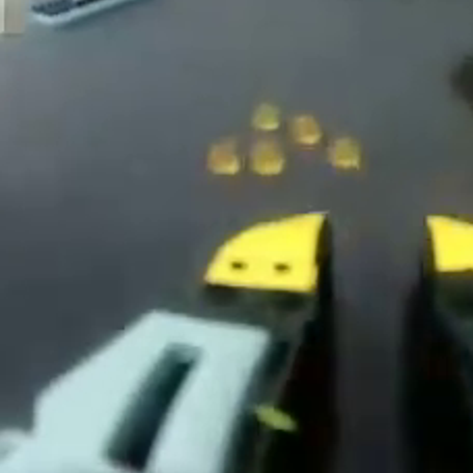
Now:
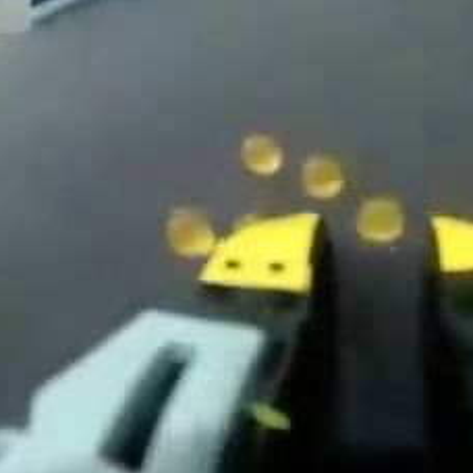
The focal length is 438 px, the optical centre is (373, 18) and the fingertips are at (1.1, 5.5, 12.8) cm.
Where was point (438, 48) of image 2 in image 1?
[387, 63]
